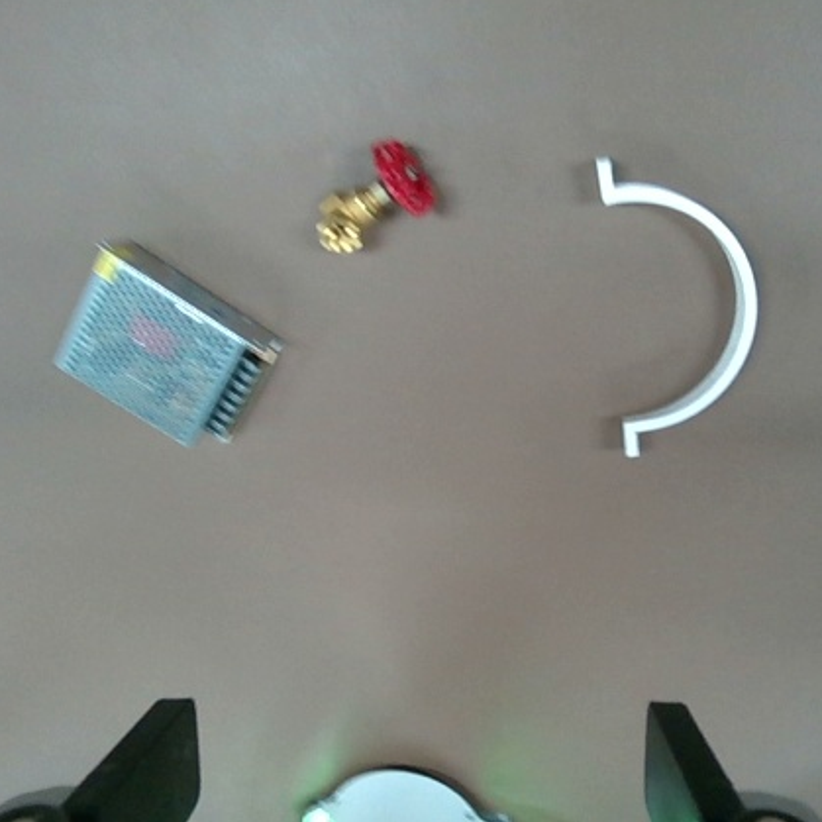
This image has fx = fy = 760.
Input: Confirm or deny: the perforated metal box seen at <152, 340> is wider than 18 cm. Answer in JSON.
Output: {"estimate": false}
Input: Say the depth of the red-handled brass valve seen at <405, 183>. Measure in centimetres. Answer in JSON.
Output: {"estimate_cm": 46.7}
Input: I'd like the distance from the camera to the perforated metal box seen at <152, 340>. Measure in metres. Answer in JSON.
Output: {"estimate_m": 0.531}
